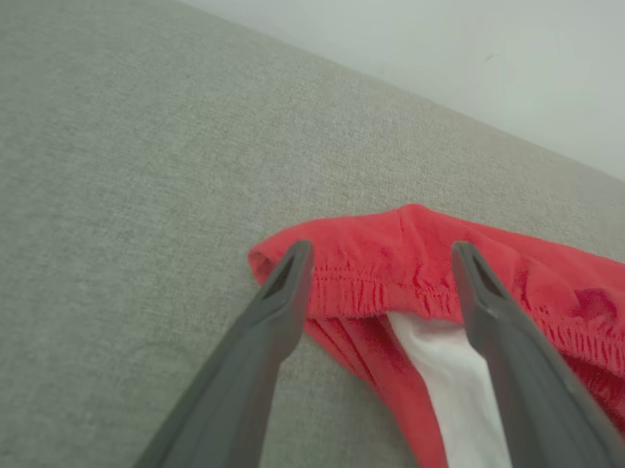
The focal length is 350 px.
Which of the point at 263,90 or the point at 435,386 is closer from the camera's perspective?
the point at 435,386

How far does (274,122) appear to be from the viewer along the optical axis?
0.728ft

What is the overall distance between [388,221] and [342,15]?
14.47 inches

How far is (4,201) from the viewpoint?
0.156 m

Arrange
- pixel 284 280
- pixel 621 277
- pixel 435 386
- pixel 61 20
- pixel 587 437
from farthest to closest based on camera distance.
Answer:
pixel 61 20 > pixel 621 277 > pixel 435 386 > pixel 284 280 > pixel 587 437

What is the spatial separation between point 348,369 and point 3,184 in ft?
0.530

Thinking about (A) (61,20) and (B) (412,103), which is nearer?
(A) (61,20)

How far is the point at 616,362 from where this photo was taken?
0.117 m

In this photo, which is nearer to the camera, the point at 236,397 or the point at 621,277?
the point at 236,397

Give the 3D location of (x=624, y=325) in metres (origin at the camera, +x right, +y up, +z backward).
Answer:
(0.134, -0.040, -0.127)

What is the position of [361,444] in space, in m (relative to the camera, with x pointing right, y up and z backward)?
(0.019, -0.081, -0.129)

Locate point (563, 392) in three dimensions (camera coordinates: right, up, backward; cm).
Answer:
(4.5, -2.9, -5.5)

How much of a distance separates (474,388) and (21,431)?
0.489ft

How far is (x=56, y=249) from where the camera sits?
0.488 feet

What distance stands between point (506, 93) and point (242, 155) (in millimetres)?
427

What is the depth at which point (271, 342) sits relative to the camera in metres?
0.077

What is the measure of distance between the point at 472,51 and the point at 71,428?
0.510 meters

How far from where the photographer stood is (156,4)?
281 millimetres

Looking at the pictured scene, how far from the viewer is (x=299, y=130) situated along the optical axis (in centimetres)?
22.3

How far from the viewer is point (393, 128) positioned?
9.99 inches

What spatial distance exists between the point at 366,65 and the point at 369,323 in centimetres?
41.7

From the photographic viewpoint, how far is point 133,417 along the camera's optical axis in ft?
0.404

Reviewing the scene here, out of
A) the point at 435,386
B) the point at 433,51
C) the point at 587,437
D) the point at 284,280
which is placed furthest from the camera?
the point at 433,51
